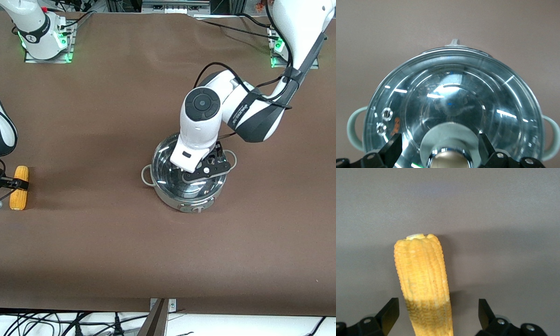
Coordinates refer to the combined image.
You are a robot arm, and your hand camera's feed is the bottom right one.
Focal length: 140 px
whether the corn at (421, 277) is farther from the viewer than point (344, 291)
no
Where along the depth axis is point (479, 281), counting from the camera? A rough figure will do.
7 inches
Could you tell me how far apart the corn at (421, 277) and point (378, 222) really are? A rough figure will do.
4 inches
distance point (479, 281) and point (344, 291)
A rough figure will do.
7 inches
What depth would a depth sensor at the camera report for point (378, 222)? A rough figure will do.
6 inches
